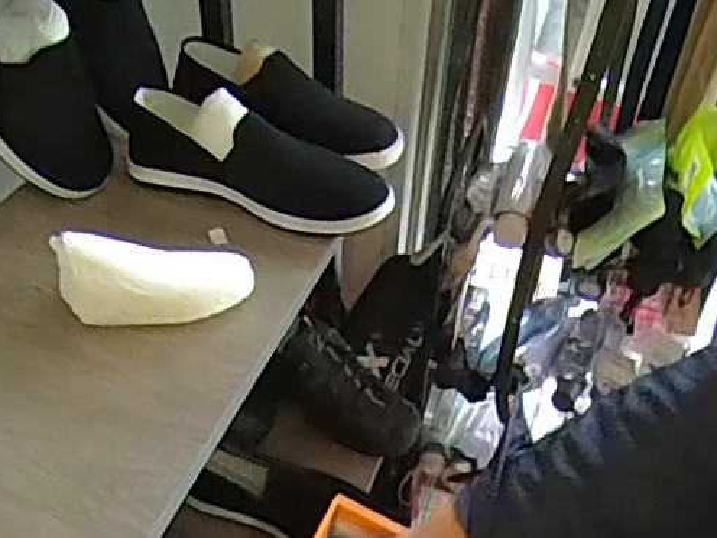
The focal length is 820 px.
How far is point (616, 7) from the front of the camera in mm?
1341

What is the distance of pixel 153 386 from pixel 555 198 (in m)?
0.54

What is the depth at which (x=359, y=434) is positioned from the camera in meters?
1.02

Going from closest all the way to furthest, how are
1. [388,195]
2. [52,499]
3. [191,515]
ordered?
[52,499] < [388,195] < [191,515]

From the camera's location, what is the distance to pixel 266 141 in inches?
28.19

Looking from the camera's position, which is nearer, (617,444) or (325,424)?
(617,444)

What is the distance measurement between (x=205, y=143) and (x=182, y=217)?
0.251ft

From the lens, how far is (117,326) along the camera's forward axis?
2.002ft

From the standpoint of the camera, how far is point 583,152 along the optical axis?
3.646 ft

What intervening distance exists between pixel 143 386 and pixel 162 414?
31mm

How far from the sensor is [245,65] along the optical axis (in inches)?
31.13

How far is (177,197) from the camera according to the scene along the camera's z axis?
75.3 centimetres

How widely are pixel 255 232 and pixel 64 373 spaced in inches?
8.56

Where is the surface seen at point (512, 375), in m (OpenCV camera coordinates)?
(0.198, 0.137, 1.061)

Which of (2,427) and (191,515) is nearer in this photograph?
(2,427)

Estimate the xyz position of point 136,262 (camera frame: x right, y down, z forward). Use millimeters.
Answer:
(-162, -5, 601)

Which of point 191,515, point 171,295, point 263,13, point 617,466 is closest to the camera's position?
point 617,466

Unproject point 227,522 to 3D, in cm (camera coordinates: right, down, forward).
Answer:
(-14.9, 28.9, 93.6)

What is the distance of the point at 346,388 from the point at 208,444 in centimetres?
48.3

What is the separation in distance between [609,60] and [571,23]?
419mm

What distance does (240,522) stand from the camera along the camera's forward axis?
939mm

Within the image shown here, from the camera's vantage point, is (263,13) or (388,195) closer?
(388,195)

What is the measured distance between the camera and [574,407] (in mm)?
1030
